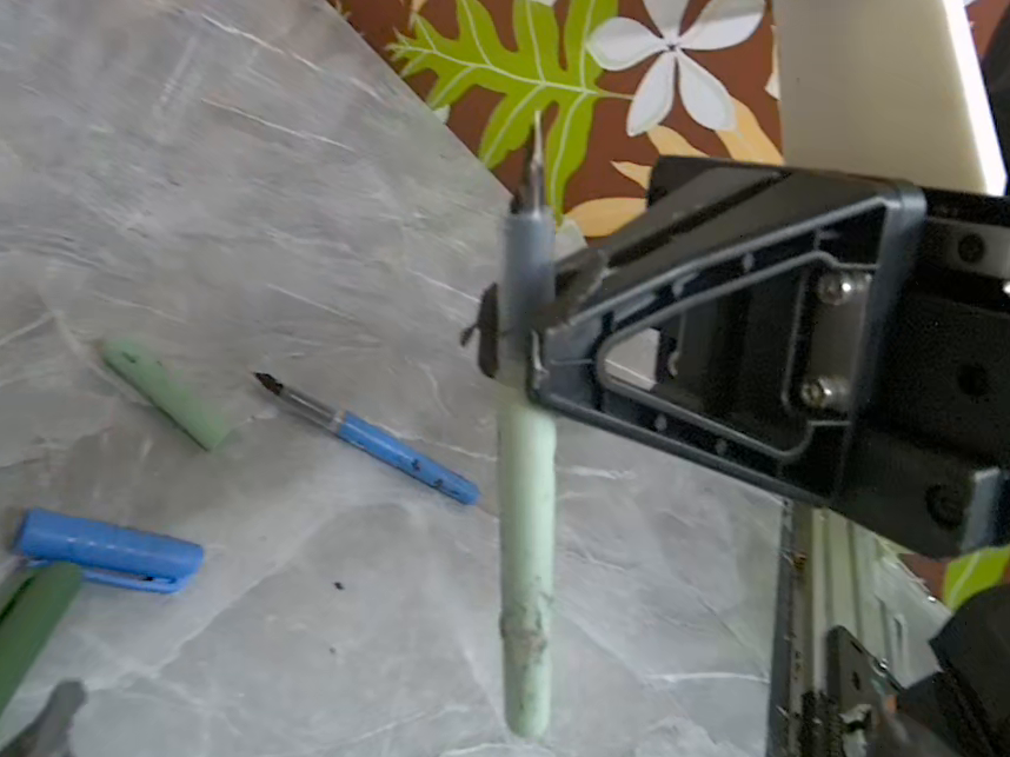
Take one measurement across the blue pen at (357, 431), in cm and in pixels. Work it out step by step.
Actual size ≈ 12.3 cm
Edge pixels: (256, 377), (478, 497)
Apparent size = √((478 - 256)² + (497 - 377)²) = 252 px
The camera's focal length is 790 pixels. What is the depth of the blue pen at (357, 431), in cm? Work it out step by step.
Distance from the camera = focal length · actual size / apparent size = 790 · 12.3 / 252 = 38.6 cm
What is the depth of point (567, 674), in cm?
36.7
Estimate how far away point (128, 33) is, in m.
0.485
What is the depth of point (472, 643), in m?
0.343
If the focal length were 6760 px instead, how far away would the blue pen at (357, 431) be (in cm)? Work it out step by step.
Distance from the camera = focal length · actual size / apparent size = 6760 · 12.3 / 252 = 330.0 cm
